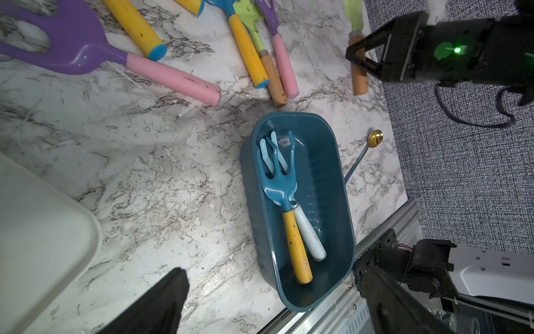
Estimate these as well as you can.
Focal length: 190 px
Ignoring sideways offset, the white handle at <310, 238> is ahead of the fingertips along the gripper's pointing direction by 16.2 cm.
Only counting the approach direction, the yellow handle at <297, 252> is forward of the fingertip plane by 12.7 cm.
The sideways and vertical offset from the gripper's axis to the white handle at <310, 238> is 6.2 cm to the right and 14.2 cm down.
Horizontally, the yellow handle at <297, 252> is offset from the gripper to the right.
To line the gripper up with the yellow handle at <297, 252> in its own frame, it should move 3.6 cm to the right and 13.2 cm down.
